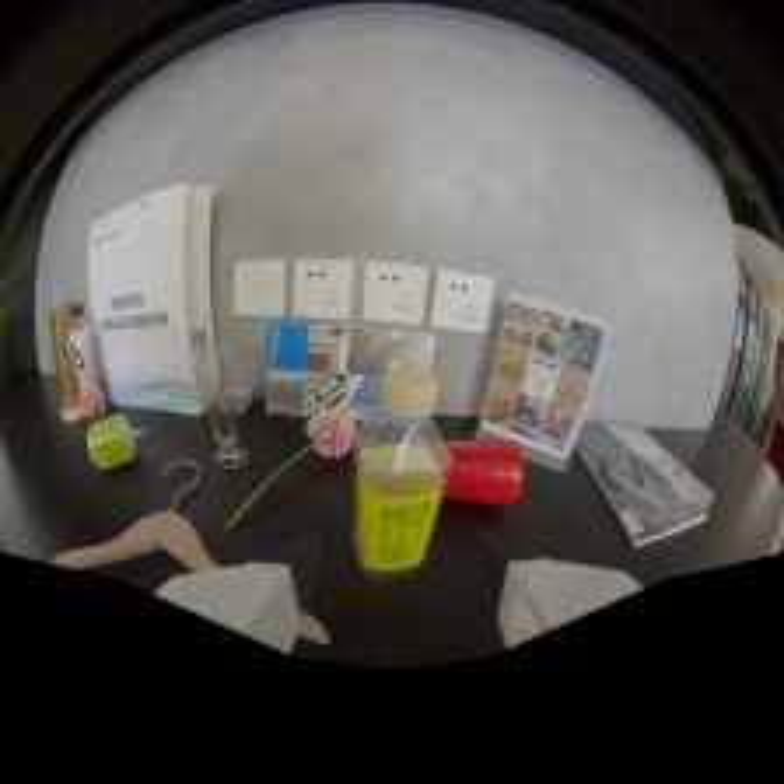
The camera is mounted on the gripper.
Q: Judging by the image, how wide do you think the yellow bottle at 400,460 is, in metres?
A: I'd say 0.052 m.
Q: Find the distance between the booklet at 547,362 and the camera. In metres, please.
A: Around 0.367 m.
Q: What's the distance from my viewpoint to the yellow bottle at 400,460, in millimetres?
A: Roughly 171 mm.
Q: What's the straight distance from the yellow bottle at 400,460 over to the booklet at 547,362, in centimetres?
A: Close to 29.2 cm.
